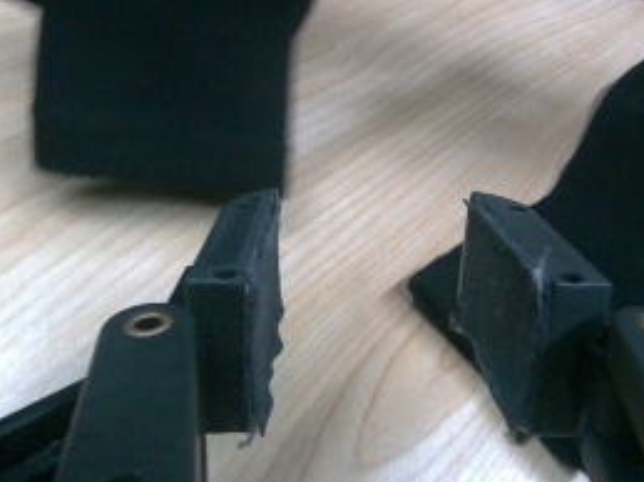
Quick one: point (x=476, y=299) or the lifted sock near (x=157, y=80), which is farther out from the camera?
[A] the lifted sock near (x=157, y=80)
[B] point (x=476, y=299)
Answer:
[A]
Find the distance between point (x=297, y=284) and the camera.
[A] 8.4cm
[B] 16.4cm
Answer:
[B]
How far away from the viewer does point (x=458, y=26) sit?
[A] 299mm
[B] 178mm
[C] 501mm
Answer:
[A]
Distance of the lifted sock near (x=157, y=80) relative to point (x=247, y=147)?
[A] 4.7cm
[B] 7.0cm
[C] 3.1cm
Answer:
[C]
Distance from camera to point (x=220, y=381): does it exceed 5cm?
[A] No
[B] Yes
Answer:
[B]
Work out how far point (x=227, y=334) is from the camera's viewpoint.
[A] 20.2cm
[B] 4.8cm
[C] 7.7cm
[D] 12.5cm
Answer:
[C]
